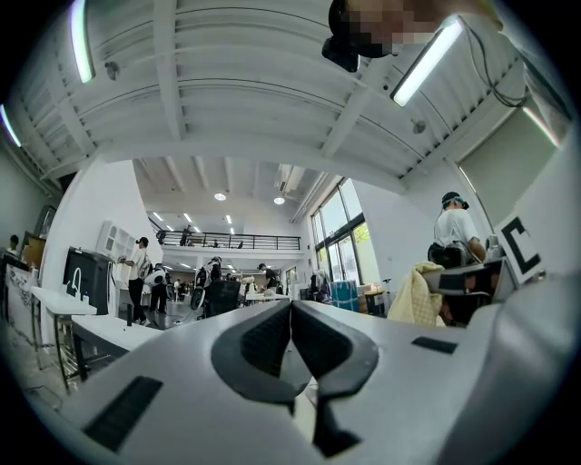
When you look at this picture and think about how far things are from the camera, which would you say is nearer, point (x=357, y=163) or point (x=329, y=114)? point (x=329, y=114)
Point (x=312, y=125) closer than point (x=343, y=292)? yes
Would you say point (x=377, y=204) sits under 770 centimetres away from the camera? yes
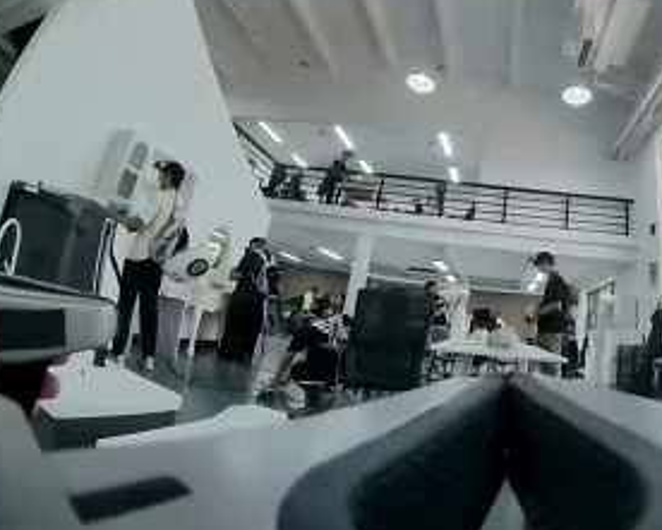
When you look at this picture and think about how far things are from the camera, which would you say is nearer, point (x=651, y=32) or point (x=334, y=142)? point (x=651, y=32)
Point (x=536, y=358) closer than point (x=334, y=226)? yes
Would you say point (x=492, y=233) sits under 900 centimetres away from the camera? yes
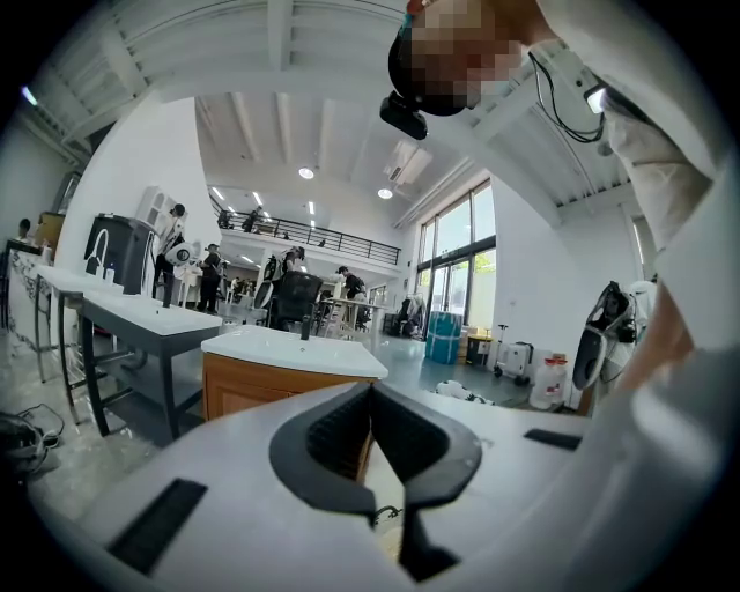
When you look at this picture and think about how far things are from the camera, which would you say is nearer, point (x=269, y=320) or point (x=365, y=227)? point (x=269, y=320)
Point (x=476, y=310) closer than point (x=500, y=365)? no
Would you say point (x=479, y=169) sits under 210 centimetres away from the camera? no
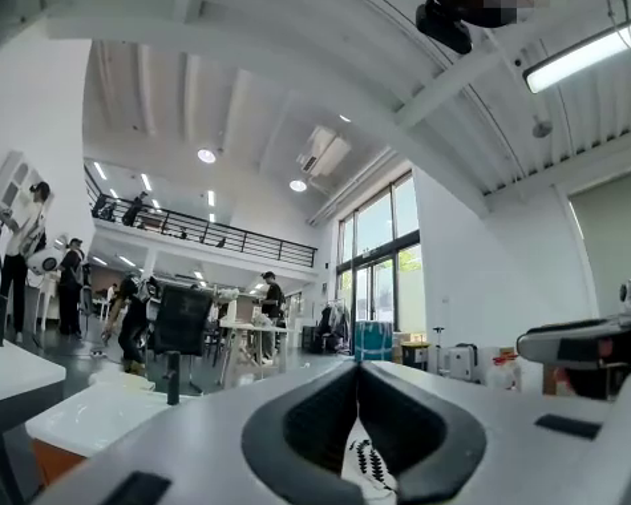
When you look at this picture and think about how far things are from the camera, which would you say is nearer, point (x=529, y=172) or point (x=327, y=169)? point (x=529, y=172)
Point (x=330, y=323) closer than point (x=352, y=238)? yes
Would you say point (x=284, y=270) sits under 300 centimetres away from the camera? no
